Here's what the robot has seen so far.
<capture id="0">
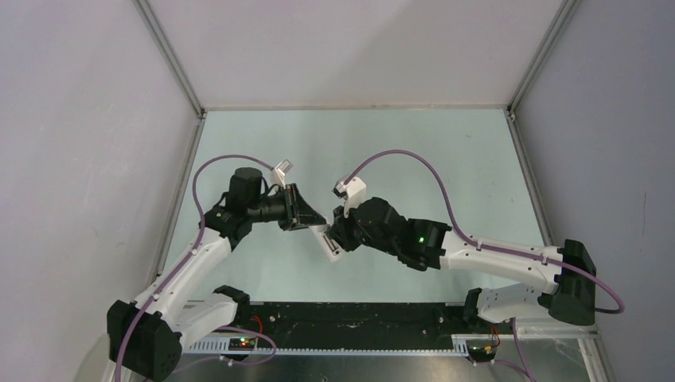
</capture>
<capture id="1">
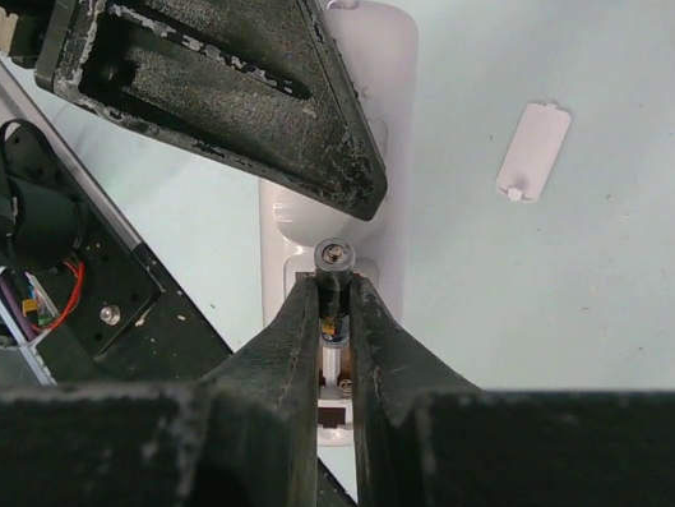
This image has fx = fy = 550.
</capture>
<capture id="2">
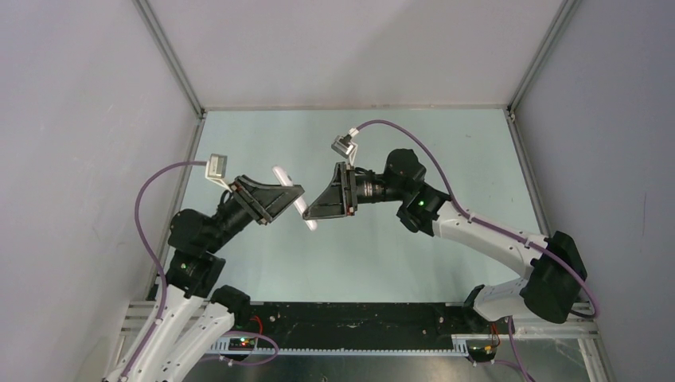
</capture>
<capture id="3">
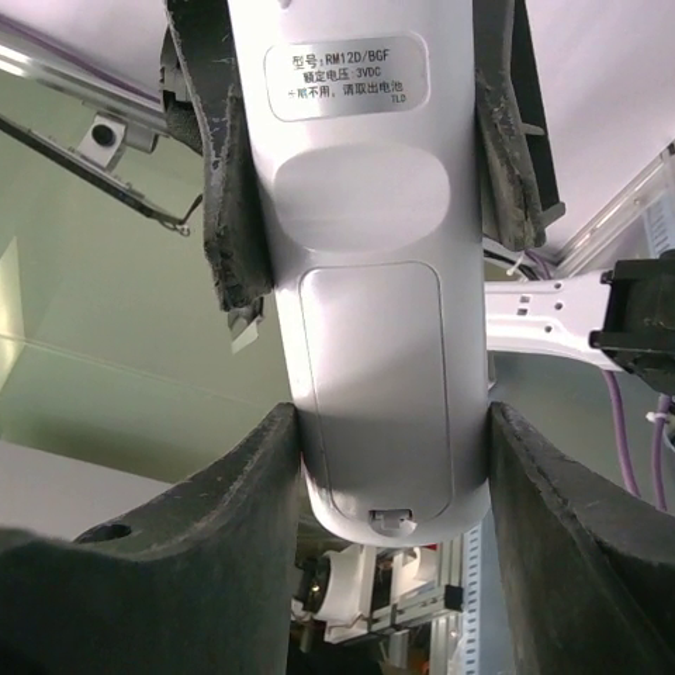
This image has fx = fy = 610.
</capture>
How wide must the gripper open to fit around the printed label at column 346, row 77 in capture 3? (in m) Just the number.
0.012
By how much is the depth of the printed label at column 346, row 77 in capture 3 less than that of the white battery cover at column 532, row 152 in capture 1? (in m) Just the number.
0.228
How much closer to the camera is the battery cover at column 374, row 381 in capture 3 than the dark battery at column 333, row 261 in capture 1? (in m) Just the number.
0.021
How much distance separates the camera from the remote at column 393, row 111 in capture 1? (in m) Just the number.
0.148
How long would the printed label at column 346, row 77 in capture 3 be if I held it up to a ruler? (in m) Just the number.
0.029
